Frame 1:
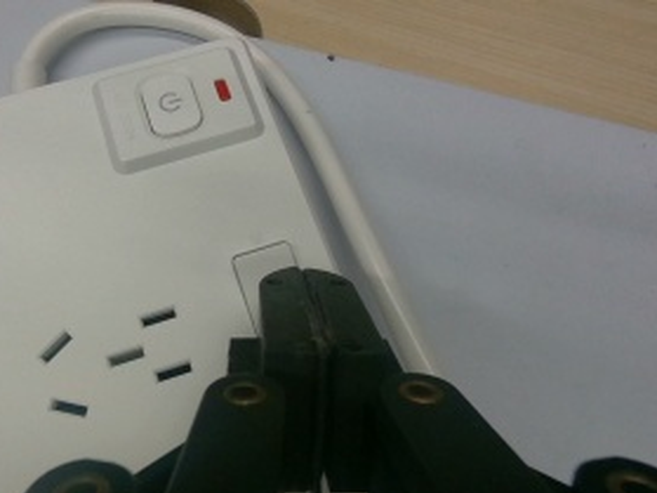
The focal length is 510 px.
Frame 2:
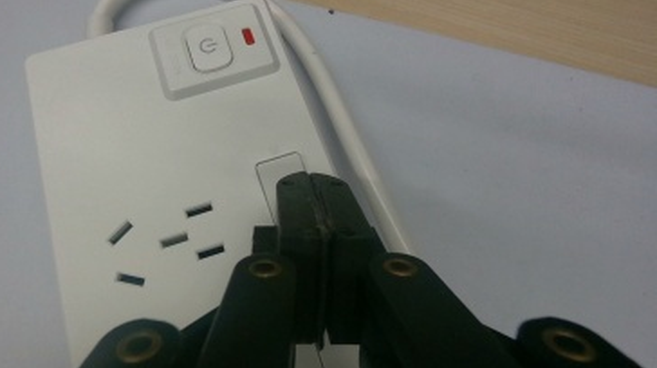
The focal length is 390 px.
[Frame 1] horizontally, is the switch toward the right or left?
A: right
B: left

B

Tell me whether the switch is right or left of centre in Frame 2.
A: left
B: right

A

